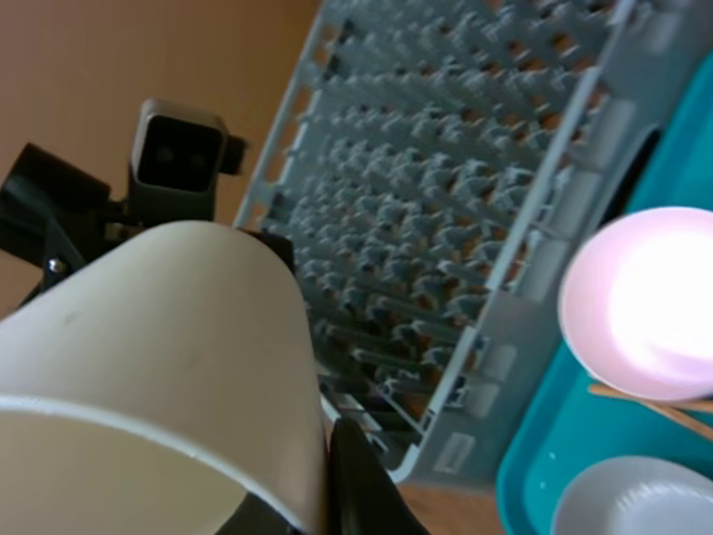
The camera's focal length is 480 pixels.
Input: What distance is the spot at [550, 354] from the camera at in metres?
Output: 0.380 meters
Input: how far apart the spot at [571, 498] and the spot at [706, 415]
[metres]
Output: 0.096 meters
Input: Is the spot at [290, 372] less than 0.1 meters from the camera? Reply YES or NO.
Output: YES
